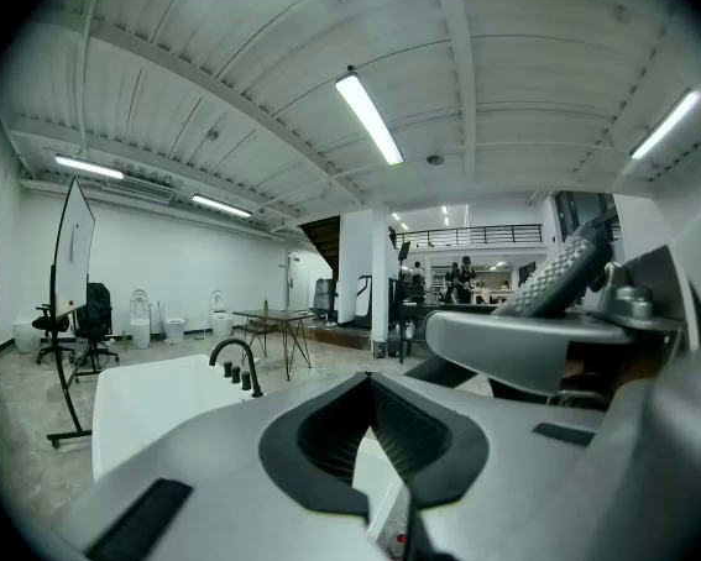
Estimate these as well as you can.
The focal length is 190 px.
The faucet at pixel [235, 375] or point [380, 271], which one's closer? That's the faucet at pixel [235, 375].
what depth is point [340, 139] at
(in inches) About 81.4 in.
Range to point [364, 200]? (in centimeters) It's about 344.8 cm away.
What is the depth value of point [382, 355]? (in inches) 114.9 in from the camera.
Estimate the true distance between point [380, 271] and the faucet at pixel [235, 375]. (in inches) It comes to 103.7 in.
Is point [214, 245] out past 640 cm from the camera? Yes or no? No.
